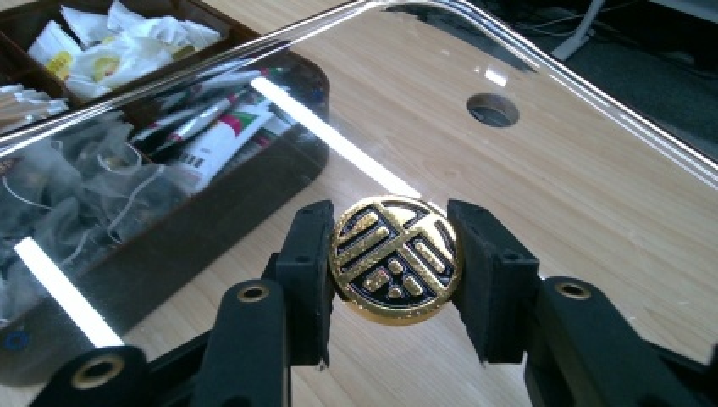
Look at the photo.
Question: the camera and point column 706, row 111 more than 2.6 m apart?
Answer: No.

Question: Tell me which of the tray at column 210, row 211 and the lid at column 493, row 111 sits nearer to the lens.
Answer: The tray.

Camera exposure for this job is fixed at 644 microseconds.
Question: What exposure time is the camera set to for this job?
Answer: The camera exposure is set to 644 microseconds.

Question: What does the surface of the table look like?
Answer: Light wood grain

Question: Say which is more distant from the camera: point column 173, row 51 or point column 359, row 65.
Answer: Point column 359, row 65.

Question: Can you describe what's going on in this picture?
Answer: Two black gripper fingers are closed around a round gold piece with a raised design, in front of a clear transparent cover. Behind the cover is a light wood-look table, with a dark brown compartmented box of packets and pouches on the left.

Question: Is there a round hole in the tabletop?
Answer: Yes, there is a round hole in the tabletop.

